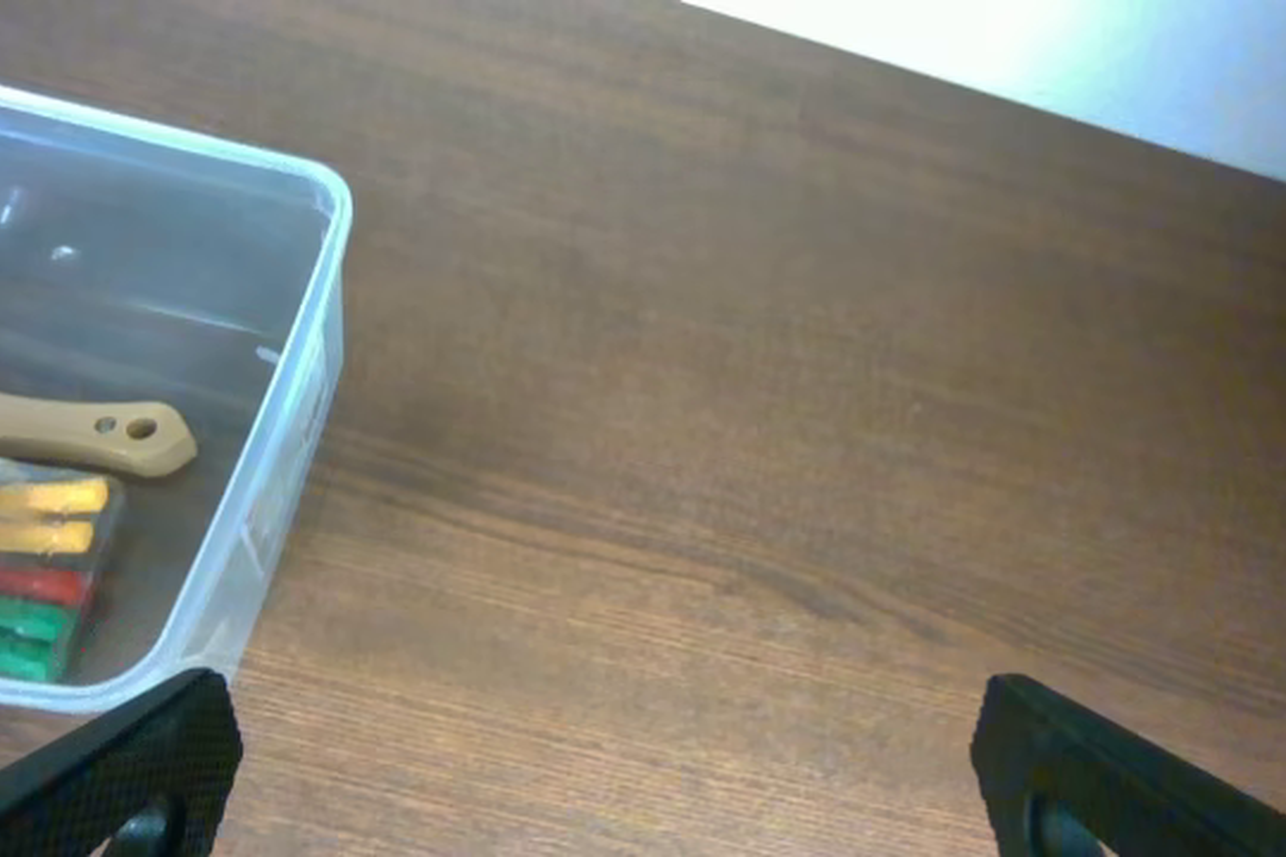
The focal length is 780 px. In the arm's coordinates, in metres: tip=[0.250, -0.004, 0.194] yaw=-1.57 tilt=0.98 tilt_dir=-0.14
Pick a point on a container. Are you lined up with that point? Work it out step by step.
Container: at (132, 241)
Spot straight below the gripper: (477, 819)
Gap right in the picture ≈ -0.159 m
Gap up in the picture ≈ 0.202 m
Picture right, in the arm's axes = (cos(yaw), sin(yaw)) = (cos(-1.57), sin(-1.57)) = (0.001, -1.000)
Picture up, in the arm's axes = (-sin(yaw), cos(yaw)) = (1.000, 0.001)
Move = gap right × picture right + gap up × picture up = -0.159 × (0.001, -1.000) + 0.202 × (1.000, 0.001) = (0.202, 0.159) m
Target = tip + move = (0.250, -0.004) + (0.202, 0.159) = (0.452, 0.155) m
Distance to move = √(0.202² + 0.159²) = 0.257 m
Lined up (within 0.02 m)? 0.257 ≥ 0.02, so no
